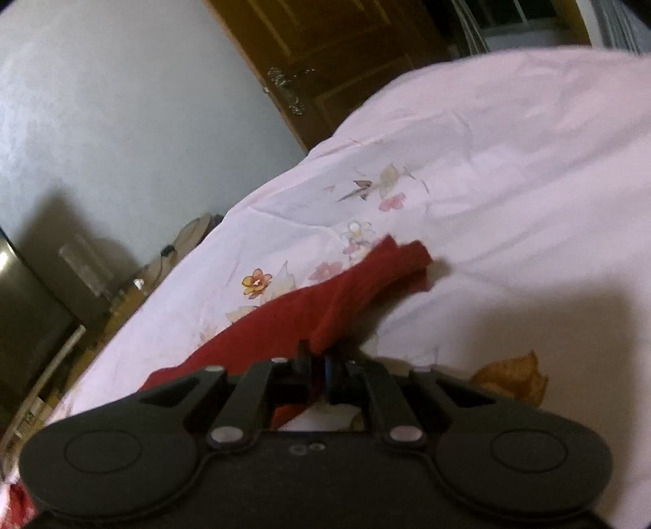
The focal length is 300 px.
the wooden door at pixel (325, 61) z-depth (mm) = 924
camera-nearest of the sheet at pixel (508, 162) and point (198, 71) = sheet at pixel (508, 162)
distance from camera to point (184, 501) (mm) = 36
